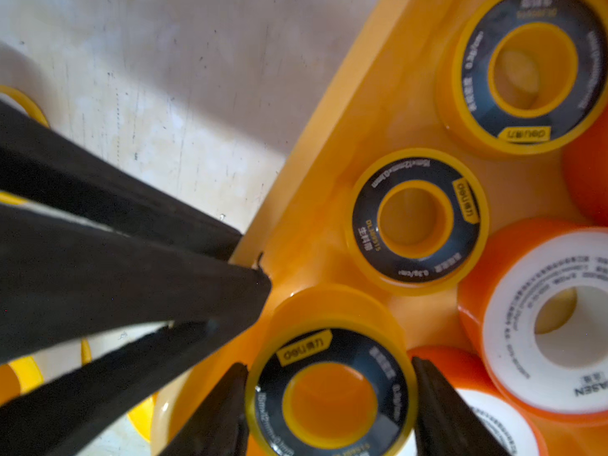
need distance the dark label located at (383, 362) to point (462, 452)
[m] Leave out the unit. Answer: 0.03
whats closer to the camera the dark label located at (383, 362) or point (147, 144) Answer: dark label located at (383, 362)
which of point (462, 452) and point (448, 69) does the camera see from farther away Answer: point (448, 69)
